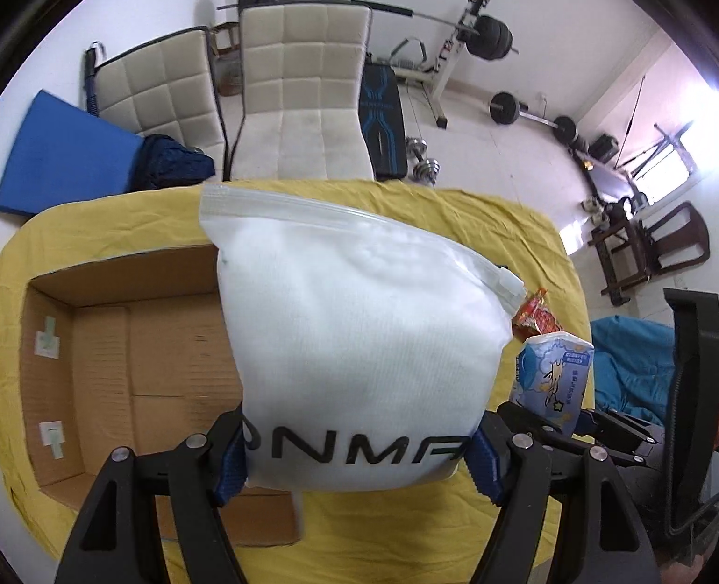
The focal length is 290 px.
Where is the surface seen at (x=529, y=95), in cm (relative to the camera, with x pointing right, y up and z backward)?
(140.0, 164.8, -164.1)

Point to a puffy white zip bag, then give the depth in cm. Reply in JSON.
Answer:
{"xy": [355, 334], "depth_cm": 7.6}

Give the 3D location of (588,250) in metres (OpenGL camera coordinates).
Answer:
(1.574, 0.309, -1.498)

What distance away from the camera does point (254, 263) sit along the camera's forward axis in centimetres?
7.7

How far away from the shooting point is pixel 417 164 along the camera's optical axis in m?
1.271

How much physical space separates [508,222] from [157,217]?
20.71 inches

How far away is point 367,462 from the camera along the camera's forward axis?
0.082m

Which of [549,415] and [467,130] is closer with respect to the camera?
[549,415]

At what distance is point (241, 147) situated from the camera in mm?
735

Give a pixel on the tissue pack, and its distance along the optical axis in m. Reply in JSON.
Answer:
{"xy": [553, 376], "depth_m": 0.153}

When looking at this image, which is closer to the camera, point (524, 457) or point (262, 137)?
point (524, 457)

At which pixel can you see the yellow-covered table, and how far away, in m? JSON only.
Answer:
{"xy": [533, 232], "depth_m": 0.425}

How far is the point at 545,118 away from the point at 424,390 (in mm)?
2902

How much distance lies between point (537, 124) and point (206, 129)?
2.612m

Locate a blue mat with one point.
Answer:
(60, 161)

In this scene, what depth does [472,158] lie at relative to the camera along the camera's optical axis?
1.487m

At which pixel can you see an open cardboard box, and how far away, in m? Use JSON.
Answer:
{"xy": [121, 362], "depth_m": 0.250}

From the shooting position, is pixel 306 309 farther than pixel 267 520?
No

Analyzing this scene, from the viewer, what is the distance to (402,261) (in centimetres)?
8.8

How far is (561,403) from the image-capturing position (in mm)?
152

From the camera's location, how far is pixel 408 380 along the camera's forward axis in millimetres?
79

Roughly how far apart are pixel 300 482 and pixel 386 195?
14.35 inches
